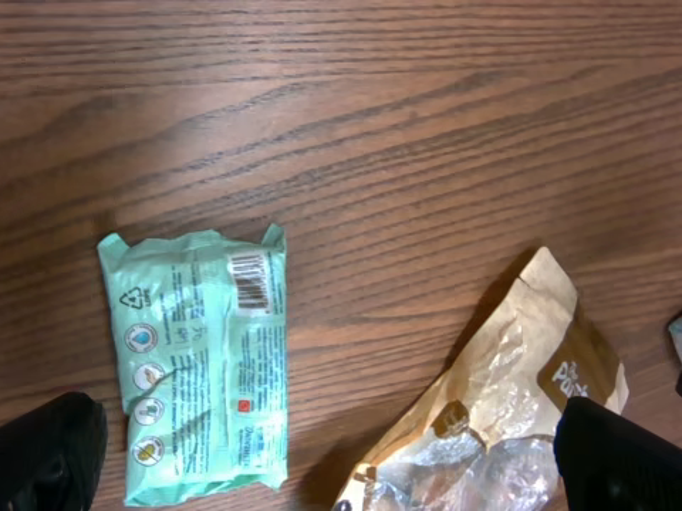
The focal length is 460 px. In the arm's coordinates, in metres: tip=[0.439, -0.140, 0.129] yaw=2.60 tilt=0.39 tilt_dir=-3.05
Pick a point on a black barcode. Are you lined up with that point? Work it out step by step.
Black barcode: pixel (247, 263)
Spot straight below the gripper: (235, 278)
Error right in the picture ≈ 0.006 m
Error up in the picture ≈ 0.006 m
Picture right, in the arm's axes = (cos(yaw), sin(yaw)) = (cos(2.60), sin(2.60)) = (-0.857, 0.516)
Picture up, in the arm's axes = (-sin(yaw), cos(yaw)) = (-0.516, -0.857)
Move = error right * picture right + error up * picture up = 0.006 * (-0.857, 0.516) + 0.006 * (-0.516, -0.857) = (-0.008, -0.002) m
Target = tip + move = (0.439, -0.140) + (-0.008, -0.002) = (0.431, -0.142) m
Distance to move = sqrt((-0.008)^2 + (-0.002)^2) = 0.008 m
Lined up (within 0.02 m)? 0.008 < 0.02, so yes
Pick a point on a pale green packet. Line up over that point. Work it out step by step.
Pale green packet: pixel (196, 288)
Spot straight below the gripper: (235, 278)
Error right in the picture ≈ -0.017 m
Error up in the picture ≈ -0.003 m
Picture right, in the arm's axes = (cos(yaw), sin(yaw)) = (cos(2.60), sin(2.60)) = (-0.857, 0.516)
Picture up, in the arm's axes = (-sin(yaw), cos(yaw)) = (-0.516, -0.857)
Move = error right * picture right + error up * picture up = -0.017 * (-0.857, 0.516) + (-0.003) * (-0.516, -0.857) = (0.016, -0.006) m
Target = tip + move = (0.439, -0.140) + (0.016, -0.006) = (0.455, -0.146) m
Distance to move = sqrt(0.016^2 + (-0.006)^2) = 0.017 m
Already lined up (within 0.02 m)? 0.017 < 0.02, so yes
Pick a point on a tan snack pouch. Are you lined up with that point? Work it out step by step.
Tan snack pouch: pixel (537, 359)
Spot straight below the gripper: (235, 278)
Error right in the picture ≈ 0.164 m
Error up in the picture ≈ -0.059 m
Picture right, in the arm's axes = (cos(yaw), sin(yaw)) = (cos(2.60), sin(2.60)) = (-0.857, 0.516)
Picture up, in the arm's axes = (-sin(yaw), cos(yaw)) = (-0.516, -0.857)
Move = error right * picture right + error up * picture up = 0.164 * (-0.857, 0.516) + (-0.059) * (-0.516, -0.857) = (-0.110, 0.135) m
Target = tip + move = (0.439, -0.140) + (-0.110, 0.135) = (0.329, -0.005) m
Distance to move = sqrt((-0.110)^2 + 0.135^2) = 0.174 m
Lined up (within 0.02 m)? 0.174 >= 0.02, so no
